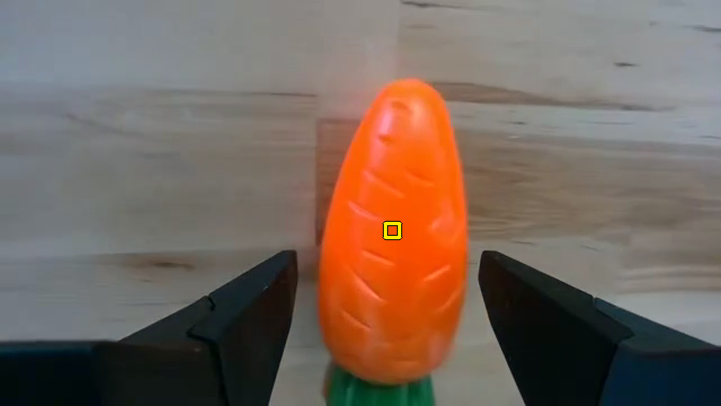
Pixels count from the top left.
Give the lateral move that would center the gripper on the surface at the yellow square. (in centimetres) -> 0.4 cm left
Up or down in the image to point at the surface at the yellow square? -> up
